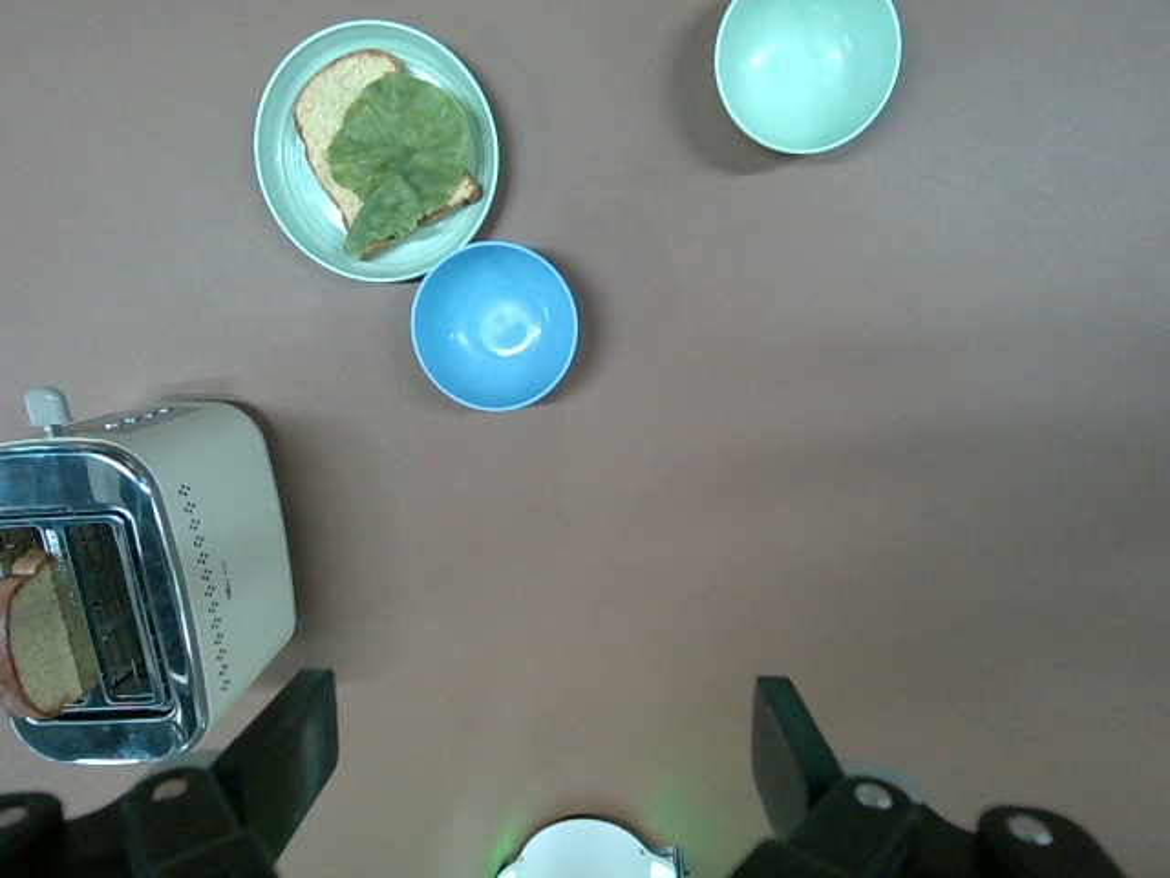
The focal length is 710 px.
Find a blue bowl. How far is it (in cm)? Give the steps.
Position in the image: (494, 315)
Endpoints: (494, 242), (494, 410)
Size in pixels = 410 − 242 = 168 px
True size ≈ 13.5 cm
Distance from the camera = focal length × true size / size in pixels = 710 × 13.5 / 168 = 57.1 cm
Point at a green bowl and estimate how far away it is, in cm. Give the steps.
Position in the image: (807, 68)
Endpoints: (717, 76), (896, 76)
Size in pixels = 896 − 717 = 179 px
True size ≈ 13.1 cm
Distance from the camera = focal length × true size / size in pixels = 710 × 13.1 / 179 = 52.0 cm
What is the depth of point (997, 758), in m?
0.702
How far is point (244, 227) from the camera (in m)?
0.609
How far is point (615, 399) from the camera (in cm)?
63.4
